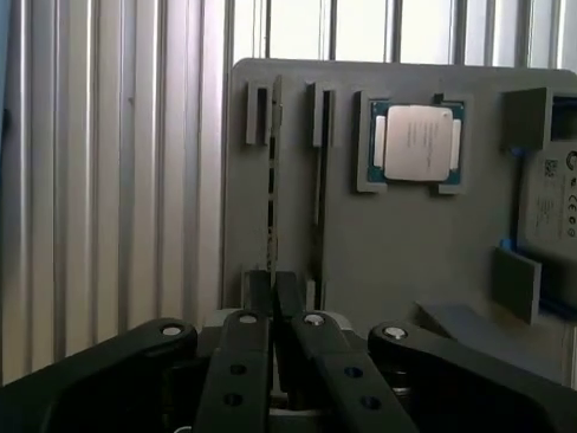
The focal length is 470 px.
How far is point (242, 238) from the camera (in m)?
0.281
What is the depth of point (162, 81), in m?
0.282
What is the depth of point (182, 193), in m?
0.284
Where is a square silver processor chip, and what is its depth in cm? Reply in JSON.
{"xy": [417, 137], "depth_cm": 26.1}
